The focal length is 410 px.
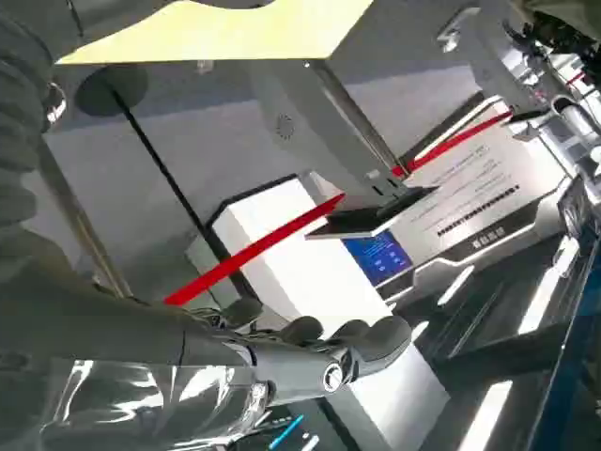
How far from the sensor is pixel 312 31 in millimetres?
608

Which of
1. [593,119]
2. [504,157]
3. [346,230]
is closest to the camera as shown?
[346,230]

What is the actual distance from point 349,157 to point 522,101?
259.8cm

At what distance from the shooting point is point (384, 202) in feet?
4.796

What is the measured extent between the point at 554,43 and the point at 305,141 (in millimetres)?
1296

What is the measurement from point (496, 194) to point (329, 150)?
4851 millimetres

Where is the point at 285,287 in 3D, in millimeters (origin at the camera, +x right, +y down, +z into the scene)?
(-134, 556, 3620)

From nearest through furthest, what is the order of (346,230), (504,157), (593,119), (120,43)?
(120,43) < (346,230) < (593,119) < (504,157)

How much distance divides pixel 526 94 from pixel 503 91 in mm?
190

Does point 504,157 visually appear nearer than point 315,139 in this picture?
No

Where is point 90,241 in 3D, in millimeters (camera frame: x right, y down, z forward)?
(-611, 48, 1195)

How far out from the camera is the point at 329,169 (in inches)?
62.82

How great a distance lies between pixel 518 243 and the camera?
5.446m

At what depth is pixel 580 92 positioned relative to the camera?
200.3 cm

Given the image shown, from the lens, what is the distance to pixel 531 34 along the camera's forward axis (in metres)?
1.951

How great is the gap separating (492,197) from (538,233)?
766 mm

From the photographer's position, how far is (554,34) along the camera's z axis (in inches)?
72.86

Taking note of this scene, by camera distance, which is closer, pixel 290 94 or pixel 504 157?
pixel 290 94

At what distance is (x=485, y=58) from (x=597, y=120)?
1699 mm

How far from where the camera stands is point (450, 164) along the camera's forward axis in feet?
19.031

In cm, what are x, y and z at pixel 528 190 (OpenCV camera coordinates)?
(318.2, -49.2, 555.6)

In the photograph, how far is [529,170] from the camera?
5584 mm
